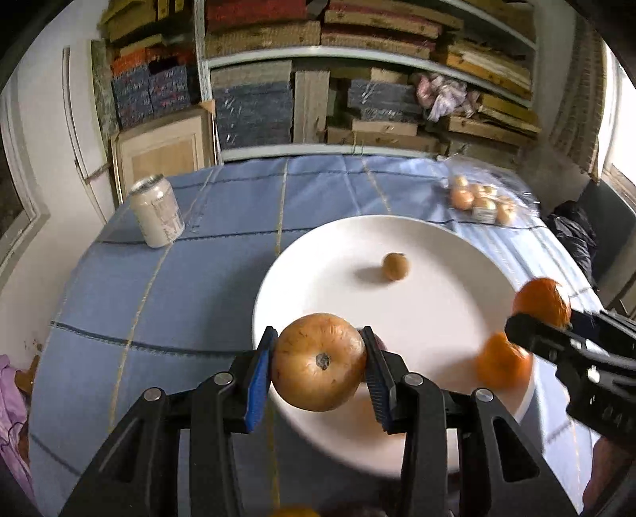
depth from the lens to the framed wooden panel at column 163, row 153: 0.95 metres.
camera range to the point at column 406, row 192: 0.39 metres.
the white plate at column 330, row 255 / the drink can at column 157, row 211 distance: 0.23 metres.
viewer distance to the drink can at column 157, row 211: 0.26 metres.
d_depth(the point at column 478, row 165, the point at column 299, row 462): 0.22 metres.
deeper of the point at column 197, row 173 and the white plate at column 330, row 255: The point at column 197, row 173.
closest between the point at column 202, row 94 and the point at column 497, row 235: The point at column 497, row 235.
